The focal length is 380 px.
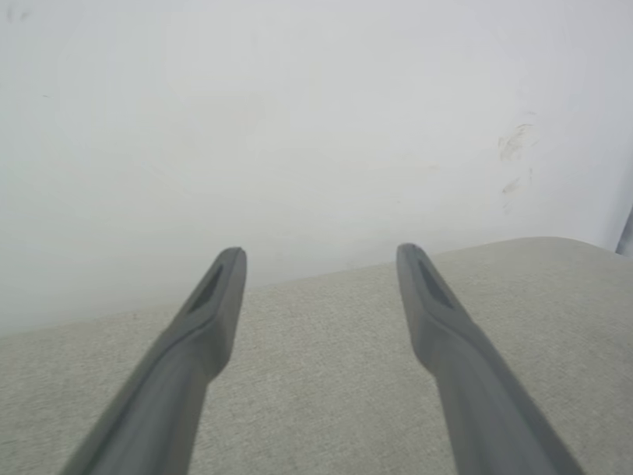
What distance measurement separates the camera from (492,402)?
6.2cm

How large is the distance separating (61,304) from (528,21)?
827 millimetres

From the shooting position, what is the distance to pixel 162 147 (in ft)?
1.55

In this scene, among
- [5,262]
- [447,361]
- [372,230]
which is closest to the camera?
[447,361]

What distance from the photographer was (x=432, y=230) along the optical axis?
69.4 centimetres

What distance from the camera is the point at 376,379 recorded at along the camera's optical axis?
273 mm

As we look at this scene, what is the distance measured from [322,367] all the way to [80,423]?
15.6 cm

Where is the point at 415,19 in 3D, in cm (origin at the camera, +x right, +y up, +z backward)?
(14.3, 31.7, -53.4)

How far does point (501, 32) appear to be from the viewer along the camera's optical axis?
598 mm

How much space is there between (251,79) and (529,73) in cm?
50.6

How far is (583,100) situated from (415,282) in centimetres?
88.1

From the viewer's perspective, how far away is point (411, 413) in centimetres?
24.5

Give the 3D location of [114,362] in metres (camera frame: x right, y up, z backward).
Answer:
(-0.149, -0.092, -0.290)

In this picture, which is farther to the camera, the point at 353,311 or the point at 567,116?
the point at 567,116

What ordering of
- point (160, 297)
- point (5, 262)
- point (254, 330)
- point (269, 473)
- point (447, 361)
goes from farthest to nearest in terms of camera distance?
1. point (160, 297)
2. point (5, 262)
3. point (254, 330)
4. point (269, 473)
5. point (447, 361)

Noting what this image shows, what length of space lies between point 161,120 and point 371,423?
0.40 metres

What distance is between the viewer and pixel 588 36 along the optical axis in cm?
67.5

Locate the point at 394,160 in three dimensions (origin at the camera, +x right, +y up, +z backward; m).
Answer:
(0.127, 0.126, -0.609)

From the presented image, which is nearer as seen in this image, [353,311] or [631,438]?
[631,438]

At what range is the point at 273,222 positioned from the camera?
56.7 centimetres

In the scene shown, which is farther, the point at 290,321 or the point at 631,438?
the point at 290,321

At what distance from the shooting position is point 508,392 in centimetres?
6.2

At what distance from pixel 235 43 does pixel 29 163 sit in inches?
10.58
